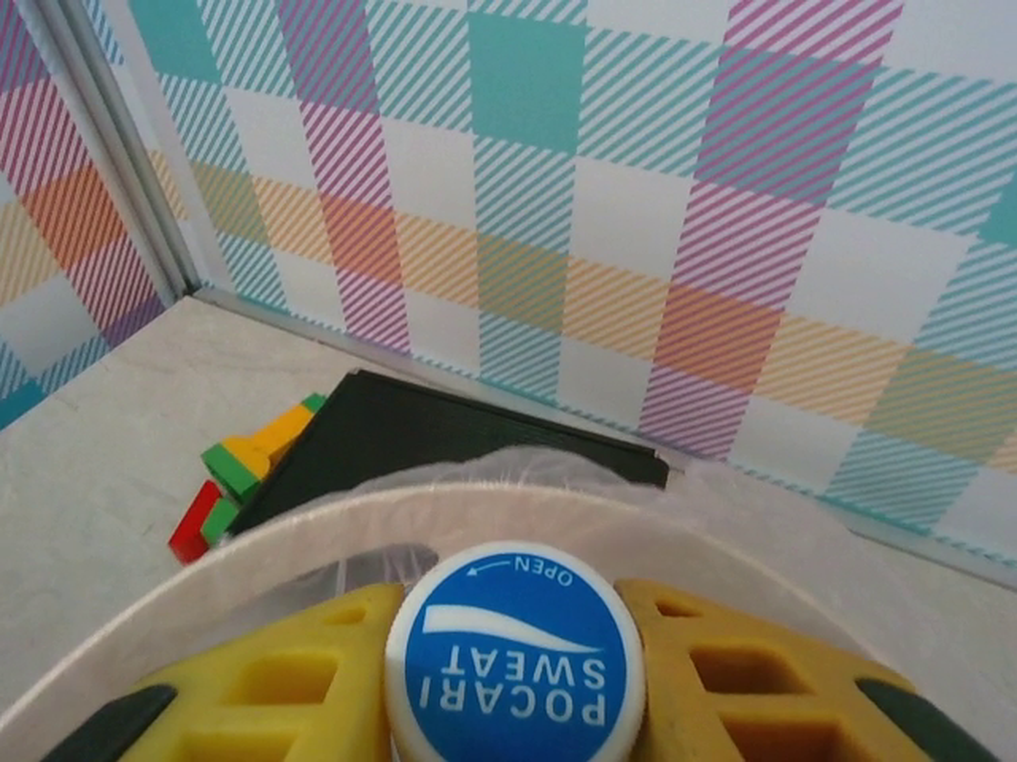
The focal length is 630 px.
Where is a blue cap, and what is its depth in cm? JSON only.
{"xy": [514, 654], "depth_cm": 6.9}
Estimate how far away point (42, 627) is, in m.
0.470
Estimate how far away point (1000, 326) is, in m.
0.406
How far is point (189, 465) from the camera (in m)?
0.579
